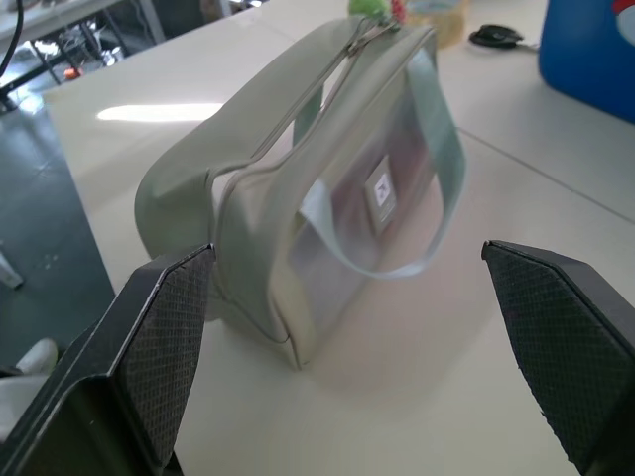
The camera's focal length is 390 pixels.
Judging by eye, the spot at (329,351) is 276 millimetres from the camera.
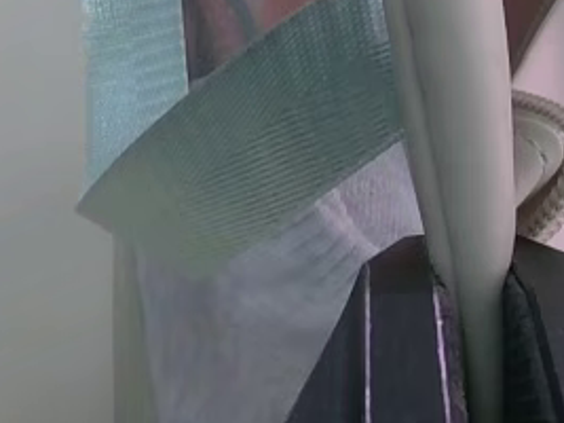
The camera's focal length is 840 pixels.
Judging by eye, the spot at (431,271) is 77 millimetres from the camera.
